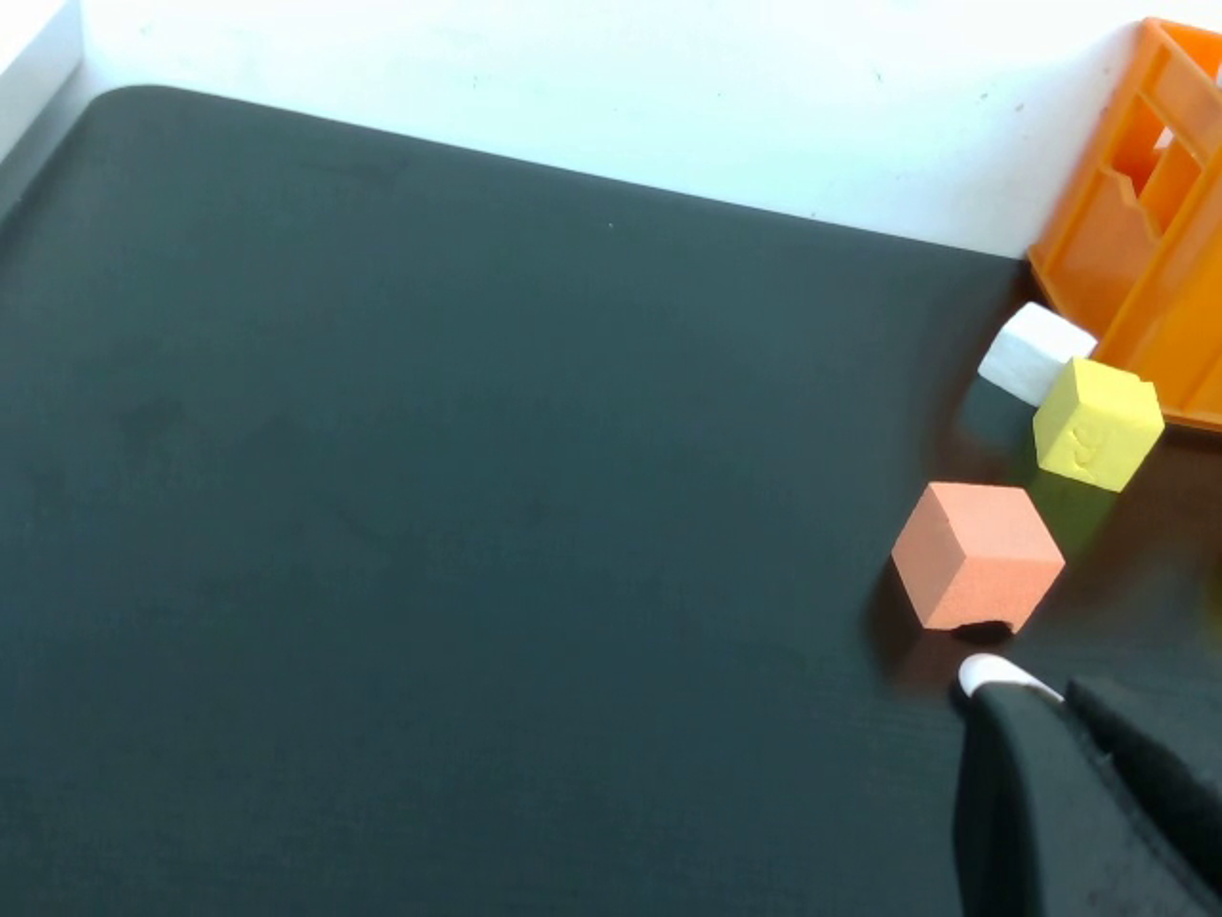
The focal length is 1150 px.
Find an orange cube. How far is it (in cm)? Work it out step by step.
Position in the image: (978, 558)
Edges: (892, 555), (1062, 559)
Size in the image = sqrt((1062 - 892)^2 + (559 - 555)^2) = 170 px
Real size: about 5.7 cm
Distance from the camera = focal length * real size / size in the image = 1150 * 5.7 / 170 = 38.6 cm
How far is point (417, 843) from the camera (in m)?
0.297
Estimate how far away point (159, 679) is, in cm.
31.8
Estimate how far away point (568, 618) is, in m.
0.365
